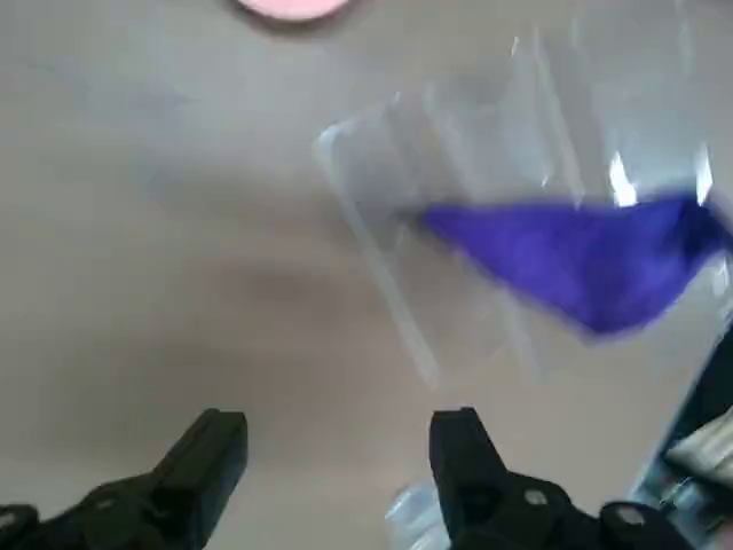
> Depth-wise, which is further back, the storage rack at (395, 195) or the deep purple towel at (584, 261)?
storage rack
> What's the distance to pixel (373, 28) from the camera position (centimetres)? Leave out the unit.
37.8
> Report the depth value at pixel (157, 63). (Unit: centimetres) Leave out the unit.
35.5
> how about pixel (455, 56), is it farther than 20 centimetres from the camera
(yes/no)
Yes
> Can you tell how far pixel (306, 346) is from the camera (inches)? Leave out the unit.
18.2
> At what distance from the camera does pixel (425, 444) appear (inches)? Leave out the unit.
21.0
